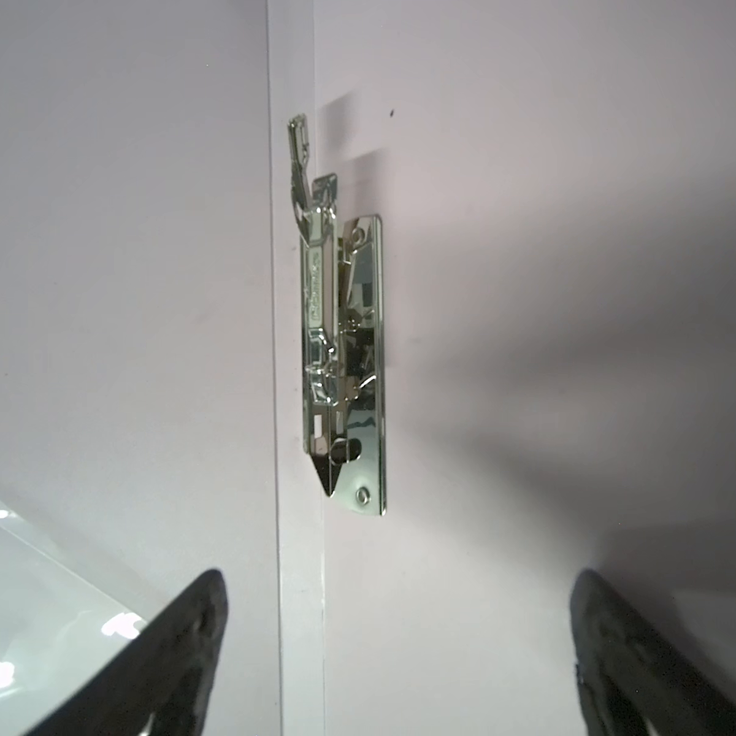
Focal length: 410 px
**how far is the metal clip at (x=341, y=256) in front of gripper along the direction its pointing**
About 8.8 cm, forward only.

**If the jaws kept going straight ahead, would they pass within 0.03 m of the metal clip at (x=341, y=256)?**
Nope

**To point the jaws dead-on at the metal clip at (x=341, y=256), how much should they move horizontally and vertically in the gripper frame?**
The gripper should go 2.0 cm left and 5.1 cm up.

